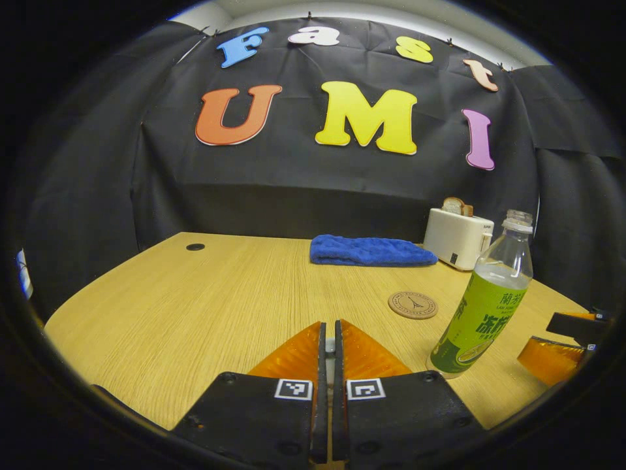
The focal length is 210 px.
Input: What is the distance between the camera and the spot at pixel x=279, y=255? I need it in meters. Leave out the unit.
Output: 0.500
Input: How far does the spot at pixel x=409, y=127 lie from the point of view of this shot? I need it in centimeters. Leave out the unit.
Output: 54.7
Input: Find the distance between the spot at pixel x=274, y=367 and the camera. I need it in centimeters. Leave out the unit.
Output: 8.5
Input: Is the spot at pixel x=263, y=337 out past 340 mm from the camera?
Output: no
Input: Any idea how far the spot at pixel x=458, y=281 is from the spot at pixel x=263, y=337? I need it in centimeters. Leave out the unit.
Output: 41.9
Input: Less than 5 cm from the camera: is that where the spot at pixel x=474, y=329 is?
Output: no
